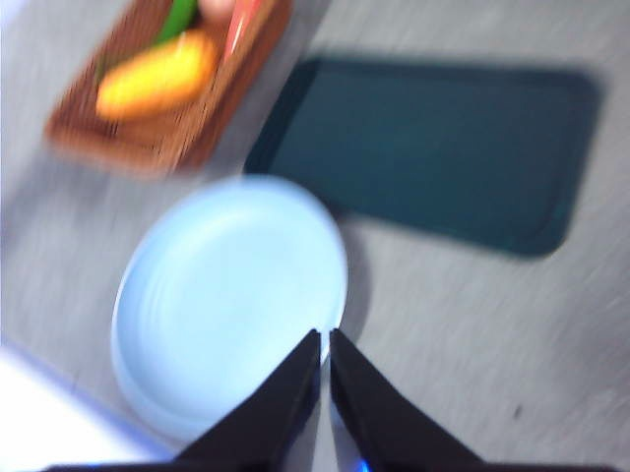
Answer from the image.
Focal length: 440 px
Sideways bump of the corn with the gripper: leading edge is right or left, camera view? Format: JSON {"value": "left"}
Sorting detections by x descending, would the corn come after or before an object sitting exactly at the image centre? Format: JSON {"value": "after"}
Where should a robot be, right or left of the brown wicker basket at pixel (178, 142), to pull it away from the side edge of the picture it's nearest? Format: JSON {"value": "right"}
